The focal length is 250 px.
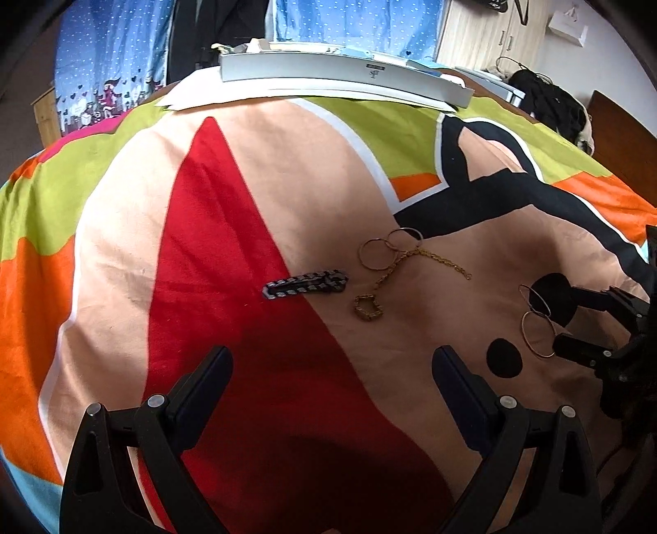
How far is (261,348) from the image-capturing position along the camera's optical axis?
13.3 cm

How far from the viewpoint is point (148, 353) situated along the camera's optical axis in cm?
11.2

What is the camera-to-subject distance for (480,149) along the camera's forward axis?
23.5 centimetres

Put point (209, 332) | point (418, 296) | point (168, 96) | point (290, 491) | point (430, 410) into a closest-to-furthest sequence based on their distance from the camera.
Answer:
point (290, 491)
point (430, 410)
point (209, 332)
point (418, 296)
point (168, 96)

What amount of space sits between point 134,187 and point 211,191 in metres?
0.068

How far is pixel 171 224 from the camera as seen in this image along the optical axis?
0.153m

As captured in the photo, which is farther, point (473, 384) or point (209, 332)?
point (209, 332)

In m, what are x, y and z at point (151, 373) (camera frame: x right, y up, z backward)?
(-0.097, -0.053, -0.105)

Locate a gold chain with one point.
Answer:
[435,259]

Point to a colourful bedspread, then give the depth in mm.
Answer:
(255, 164), 187 mm

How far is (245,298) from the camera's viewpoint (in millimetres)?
154

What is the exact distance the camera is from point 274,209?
0.609 ft

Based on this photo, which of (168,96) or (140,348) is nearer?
(140,348)

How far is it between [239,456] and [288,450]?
0.022 meters

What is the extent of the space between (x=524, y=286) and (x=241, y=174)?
28.2 centimetres

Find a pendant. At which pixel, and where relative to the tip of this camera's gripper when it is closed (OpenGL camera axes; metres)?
(368, 309), offset (0.026, 0.013, -0.035)

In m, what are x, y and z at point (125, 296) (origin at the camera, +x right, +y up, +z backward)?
(-0.133, -0.013, -0.124)

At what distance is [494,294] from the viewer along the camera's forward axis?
178 millimetres

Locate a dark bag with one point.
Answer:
(550,103)

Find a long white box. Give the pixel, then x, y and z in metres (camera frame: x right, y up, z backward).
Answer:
(341, 74), at (0.014, 0.239, -0.227)

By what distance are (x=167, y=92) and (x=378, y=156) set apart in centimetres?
30.1

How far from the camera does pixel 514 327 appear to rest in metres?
0.150
